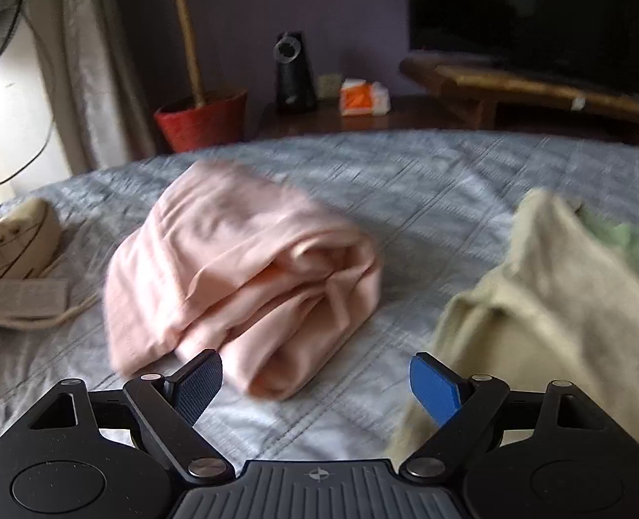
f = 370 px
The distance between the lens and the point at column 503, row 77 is 84.1 centimeters.
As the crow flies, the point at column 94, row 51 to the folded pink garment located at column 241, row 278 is 95.1 centimeters.
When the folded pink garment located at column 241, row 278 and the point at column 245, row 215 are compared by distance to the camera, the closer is the folded pink garment located at column 241, row 278.
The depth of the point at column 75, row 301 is 23.6 centimeters.
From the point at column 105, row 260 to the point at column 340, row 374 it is 22.0 centimeters.
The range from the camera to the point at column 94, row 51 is 72.4 centimeters.
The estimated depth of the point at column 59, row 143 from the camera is 78.1 centimeters.
